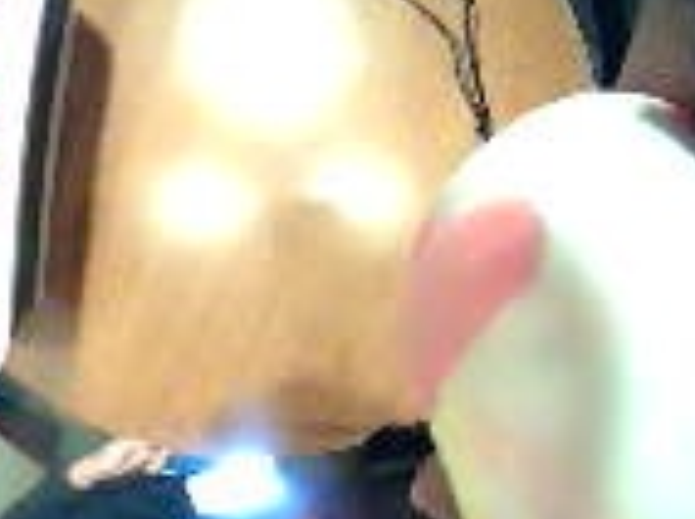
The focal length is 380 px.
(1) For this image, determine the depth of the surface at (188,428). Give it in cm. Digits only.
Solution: 31
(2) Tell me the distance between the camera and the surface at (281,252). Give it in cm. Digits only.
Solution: 31
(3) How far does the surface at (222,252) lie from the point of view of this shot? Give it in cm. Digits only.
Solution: 30
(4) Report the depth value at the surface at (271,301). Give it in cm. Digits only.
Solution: 32
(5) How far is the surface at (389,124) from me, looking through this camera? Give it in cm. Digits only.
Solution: 32
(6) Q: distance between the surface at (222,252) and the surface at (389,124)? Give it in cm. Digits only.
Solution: 17
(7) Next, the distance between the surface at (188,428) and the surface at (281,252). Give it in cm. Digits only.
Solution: 19
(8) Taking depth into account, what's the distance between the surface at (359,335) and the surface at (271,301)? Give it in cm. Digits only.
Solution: 8
